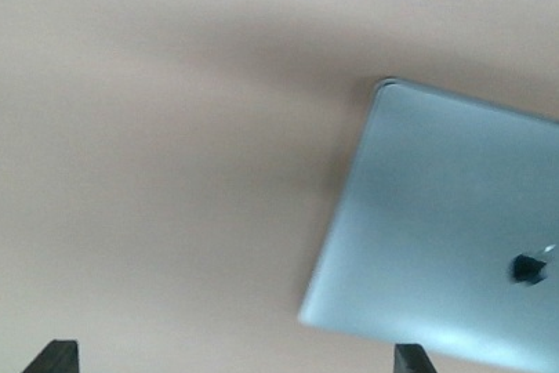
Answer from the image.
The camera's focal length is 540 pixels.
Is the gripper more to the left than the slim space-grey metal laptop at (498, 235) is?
Yes

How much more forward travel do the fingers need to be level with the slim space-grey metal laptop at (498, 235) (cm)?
23.4 centimeters

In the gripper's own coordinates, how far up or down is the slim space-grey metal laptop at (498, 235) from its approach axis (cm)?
2.1 centimeters down

